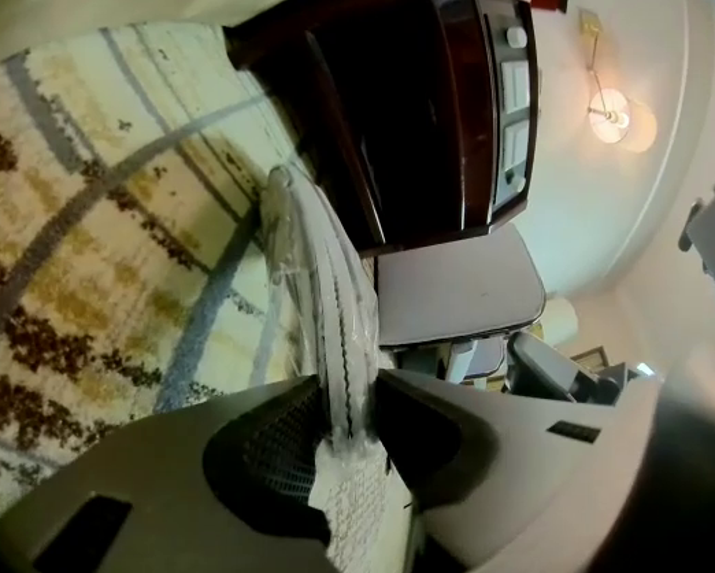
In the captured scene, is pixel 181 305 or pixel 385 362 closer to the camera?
pixel 181 305

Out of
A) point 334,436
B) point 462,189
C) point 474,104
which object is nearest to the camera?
point 334,436

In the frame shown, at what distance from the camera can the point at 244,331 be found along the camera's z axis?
0.651ft

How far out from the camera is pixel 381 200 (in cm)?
59.1

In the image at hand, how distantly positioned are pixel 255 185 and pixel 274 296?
15.0 cm

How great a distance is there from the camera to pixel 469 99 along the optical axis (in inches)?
8.99

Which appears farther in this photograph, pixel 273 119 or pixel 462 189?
pixel 462 189

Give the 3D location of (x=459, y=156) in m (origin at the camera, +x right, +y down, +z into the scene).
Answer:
(0.184, -0.226, 0.307)

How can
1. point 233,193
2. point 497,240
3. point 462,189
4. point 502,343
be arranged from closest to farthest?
point 233,193 < point 462,189 < point 497,240 < point 502,343

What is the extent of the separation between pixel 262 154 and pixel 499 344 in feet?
4.69

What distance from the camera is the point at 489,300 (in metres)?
0.67

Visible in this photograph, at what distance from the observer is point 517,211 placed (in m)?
0.44

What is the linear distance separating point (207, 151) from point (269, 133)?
0.497 feet

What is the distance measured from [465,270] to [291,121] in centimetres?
76.8

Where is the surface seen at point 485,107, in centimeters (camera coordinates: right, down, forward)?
(21.3, -28.2, 23.5)

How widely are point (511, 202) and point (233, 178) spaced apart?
57.2 cm

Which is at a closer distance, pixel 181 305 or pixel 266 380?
pixel 181 305

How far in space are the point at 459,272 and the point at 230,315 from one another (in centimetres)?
80.3

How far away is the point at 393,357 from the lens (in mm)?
1113

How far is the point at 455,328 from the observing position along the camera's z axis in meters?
0.66

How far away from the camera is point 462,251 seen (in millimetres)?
841

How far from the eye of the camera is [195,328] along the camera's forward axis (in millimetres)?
145

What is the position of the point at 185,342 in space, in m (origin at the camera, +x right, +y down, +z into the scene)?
(-0.136, 0.047, 0.135)
